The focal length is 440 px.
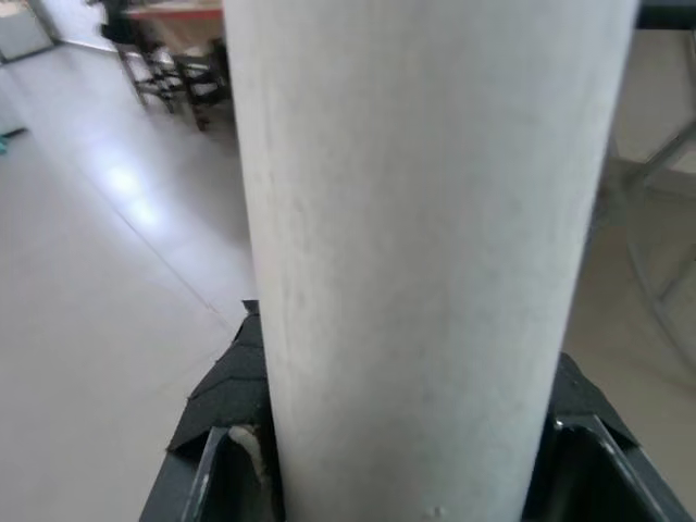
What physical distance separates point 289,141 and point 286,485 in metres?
0.049

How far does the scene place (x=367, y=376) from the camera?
0.053 metres

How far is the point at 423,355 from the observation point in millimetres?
53

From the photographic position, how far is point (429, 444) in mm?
54

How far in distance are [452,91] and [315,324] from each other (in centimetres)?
3.1

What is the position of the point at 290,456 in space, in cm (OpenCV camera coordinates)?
(-0.9, 2.8, 6.1)

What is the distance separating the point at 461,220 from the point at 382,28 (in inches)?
0.86

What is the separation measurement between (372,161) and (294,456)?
4.1cm

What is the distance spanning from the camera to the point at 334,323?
0.176 feet

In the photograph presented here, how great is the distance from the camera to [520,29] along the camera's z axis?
4.4cm

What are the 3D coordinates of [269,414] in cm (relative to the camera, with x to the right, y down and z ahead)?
(-1.2, 2.2, 6.2)

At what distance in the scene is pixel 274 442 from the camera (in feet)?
0.207

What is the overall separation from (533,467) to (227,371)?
48mm

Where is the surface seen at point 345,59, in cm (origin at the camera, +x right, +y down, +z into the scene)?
(-0.1, -2.1, 4.6)

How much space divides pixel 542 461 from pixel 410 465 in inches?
0.85

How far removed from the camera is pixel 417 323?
0.174 feet

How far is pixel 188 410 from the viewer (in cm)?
6.4

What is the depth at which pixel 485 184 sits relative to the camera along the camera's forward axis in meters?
0.049
